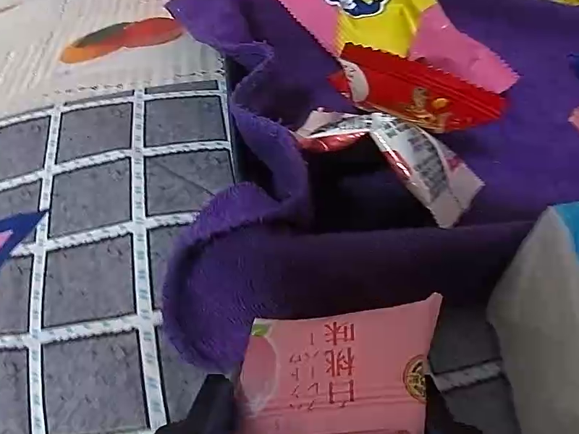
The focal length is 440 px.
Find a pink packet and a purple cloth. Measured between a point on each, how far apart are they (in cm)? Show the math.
Pink packet: at (331, 396), depth: about 10.6 cm
Purple cloth: at (303, 245), depth: about 11.5 cm
Offset across the image: about 3.8 cm
Depth offset = 11.5 - 10.6 = 0.9 cm
Distance = sqrt(offset across the image^2 + depth offset^2) = sqrt(3.8^2 + 0.9^2) = 3.9 cm
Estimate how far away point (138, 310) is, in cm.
13.9
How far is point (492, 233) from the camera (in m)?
0.125
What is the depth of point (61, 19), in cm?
25.2
